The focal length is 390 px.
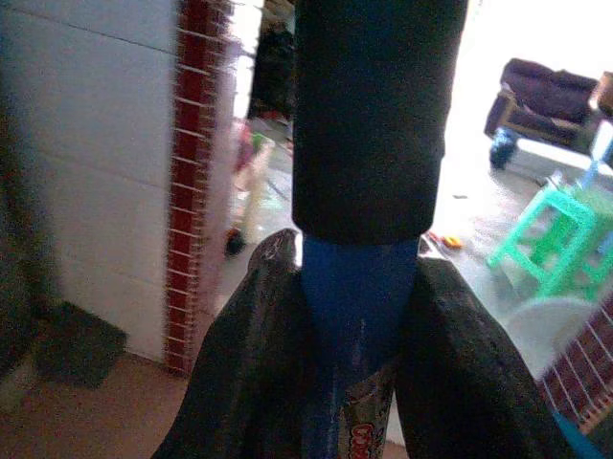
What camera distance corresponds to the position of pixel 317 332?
2.78 inches

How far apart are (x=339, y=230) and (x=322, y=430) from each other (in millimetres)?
44

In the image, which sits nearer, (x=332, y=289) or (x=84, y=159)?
(x=332, y=289)

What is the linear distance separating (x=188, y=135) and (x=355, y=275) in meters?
0.587

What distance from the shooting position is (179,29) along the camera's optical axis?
20.69 inches

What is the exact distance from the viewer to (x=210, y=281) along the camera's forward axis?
85.4 cm

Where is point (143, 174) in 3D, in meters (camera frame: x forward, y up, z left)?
(0.670, 0.087, 0.280)

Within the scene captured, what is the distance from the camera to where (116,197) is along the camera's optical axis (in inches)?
28.01

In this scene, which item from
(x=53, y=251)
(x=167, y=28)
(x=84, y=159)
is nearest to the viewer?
(x=167, y=28)

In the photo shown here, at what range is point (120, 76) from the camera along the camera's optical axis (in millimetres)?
594

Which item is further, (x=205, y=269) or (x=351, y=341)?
(x=205, y=269)

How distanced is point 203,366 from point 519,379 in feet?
0.162

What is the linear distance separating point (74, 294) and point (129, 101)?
500 millimetres

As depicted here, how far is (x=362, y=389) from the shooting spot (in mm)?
77

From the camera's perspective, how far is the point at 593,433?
78.7cm

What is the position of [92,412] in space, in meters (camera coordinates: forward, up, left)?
(0.800, -0.383, 0.437)

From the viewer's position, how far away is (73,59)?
600 millimetres

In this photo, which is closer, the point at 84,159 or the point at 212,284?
the point at 84,159

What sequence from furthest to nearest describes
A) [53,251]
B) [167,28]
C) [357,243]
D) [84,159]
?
[53,251] → [84,159] → [167,28] → [357,243]

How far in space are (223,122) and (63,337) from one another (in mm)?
616

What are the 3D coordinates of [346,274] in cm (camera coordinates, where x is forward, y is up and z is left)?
(6.5, -0.8, -0.6)

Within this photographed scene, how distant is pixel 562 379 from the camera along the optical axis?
888mm

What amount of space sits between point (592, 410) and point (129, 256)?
0.973m
